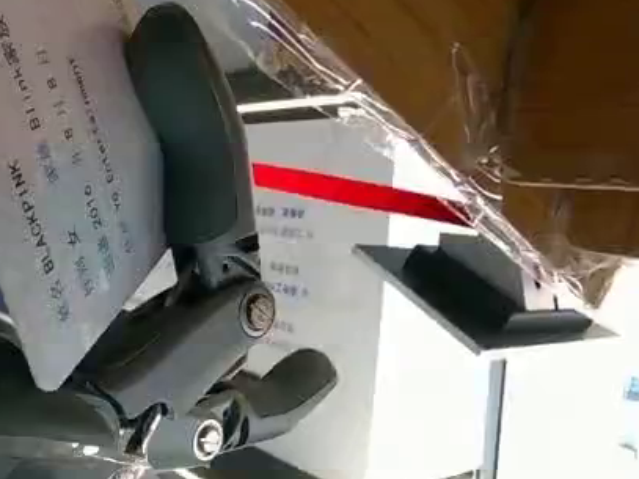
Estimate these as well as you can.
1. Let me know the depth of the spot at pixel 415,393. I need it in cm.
It's 357cm away.
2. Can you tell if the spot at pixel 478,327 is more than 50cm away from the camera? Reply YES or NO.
YES.
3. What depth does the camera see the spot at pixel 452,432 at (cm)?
Estimated at 385cm.
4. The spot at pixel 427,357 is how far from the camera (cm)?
The camera is 364cm from the spot at pixel 427,357.
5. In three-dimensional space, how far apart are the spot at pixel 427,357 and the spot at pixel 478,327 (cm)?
The distance is about 256cm.
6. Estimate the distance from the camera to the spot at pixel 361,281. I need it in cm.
343cm from the camera.
